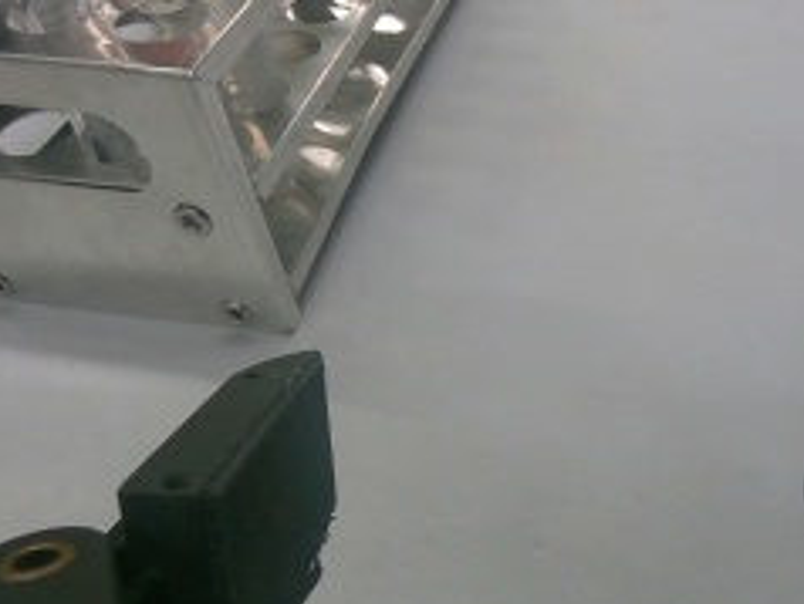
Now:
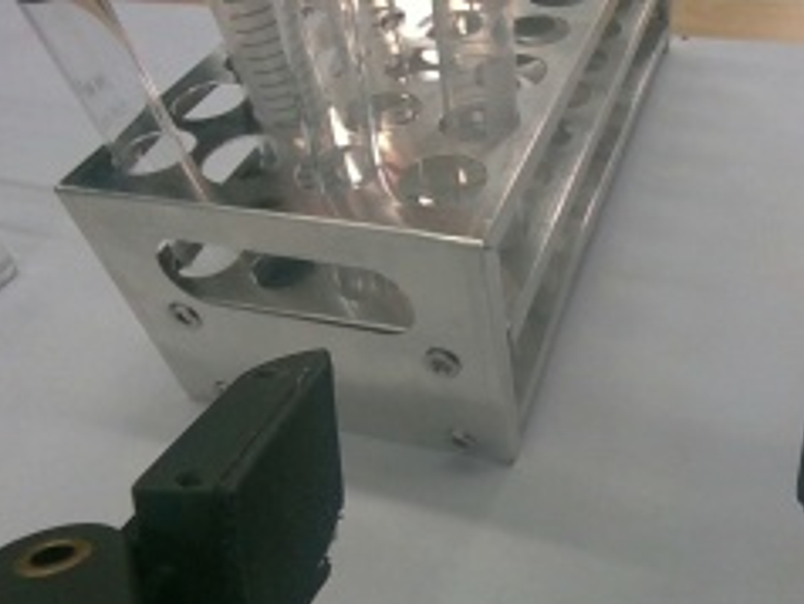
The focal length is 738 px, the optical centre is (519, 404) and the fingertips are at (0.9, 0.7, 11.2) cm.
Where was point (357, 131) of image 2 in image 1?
out of view
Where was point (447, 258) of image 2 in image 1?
[161, 92]
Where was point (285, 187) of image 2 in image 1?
out of view
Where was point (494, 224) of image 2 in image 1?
[208, 55]
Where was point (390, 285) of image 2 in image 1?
[116, 131]
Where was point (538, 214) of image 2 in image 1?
[301, 80]
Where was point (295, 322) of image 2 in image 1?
[39, 187]
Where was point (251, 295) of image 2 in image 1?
out of view
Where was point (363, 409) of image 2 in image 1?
[134, 286]
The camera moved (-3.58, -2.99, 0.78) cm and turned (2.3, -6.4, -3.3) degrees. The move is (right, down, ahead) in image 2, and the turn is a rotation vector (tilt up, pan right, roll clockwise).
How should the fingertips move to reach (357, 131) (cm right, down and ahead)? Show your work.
Same point in image 1: out of view, so can't triangulate
Depth by eye: about 16.6 cm
Right of the camera = (x - centre x) * depth / focal length = (357 - 519) * 16.6 / 738 = -3.6 cm
Down from the camera = (y - centre y) * depth / focal length = (131 - 404) * 16.6 / 738 = -6.1 cm
From the fingertips = (right, down, depth) - fingertips = (-3.6, -6.1, 16.6) - (0.9, 0.7, 11.2) = (-4.5, -6.8, 5.4) cm
Between the fingers? no
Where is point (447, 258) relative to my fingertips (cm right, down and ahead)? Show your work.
Same point in image 1: (161, 92)
Lens distortion: small
Without the rotation = (161, 92) rotated by (-2.3, 6.4, 3.3) degrees = (279, 123)
Shift in x = 279 - 447 = -168 px
Pixels from centre = 279 - 519 = -240 px
Depth = (focal length * move right - pixels from centre * move ahead) / shift = (738 * (-3.58) - (-240) * 0.78) / (-168) = (-2642.04 - (-187.2)) / (-168) = -2454.84 / (-168) = 14.6 cm
Right of the camera = (x - centre x) * depth / focal length = (447 - 519) * 14.6 / 738 = -1.4 cm
Down from the camera = (y - centre y) * depth / focal length = (258 - 404) * 14.6 / 738 = -2.9 cm
From the fingertips = (right, down, depth) - fingertips = (-1.4, -2.9, 14.6) - (0.9, 0.7, 11.2) = (-2.3, -3.6, 3.4) cm
Between the fingers? no
